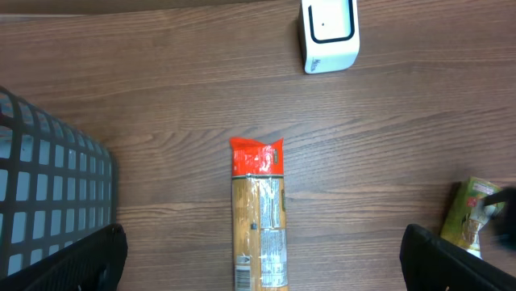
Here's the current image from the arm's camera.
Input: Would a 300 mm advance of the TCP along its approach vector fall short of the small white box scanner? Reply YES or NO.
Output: YES
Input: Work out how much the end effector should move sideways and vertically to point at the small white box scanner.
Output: 111 mm right, 75 mm up
